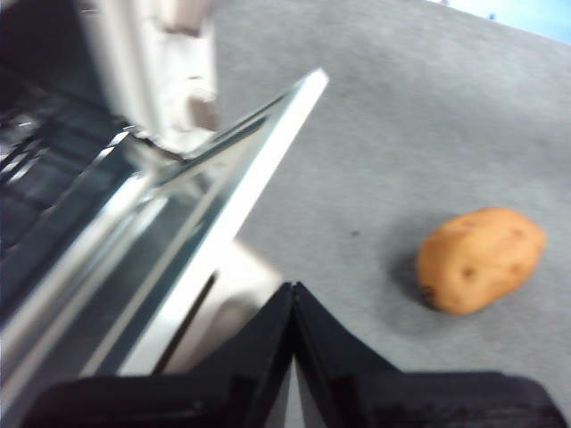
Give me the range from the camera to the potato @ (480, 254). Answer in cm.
26.0 centimetres

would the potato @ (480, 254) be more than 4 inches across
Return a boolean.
False

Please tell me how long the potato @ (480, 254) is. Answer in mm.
90 millimetres

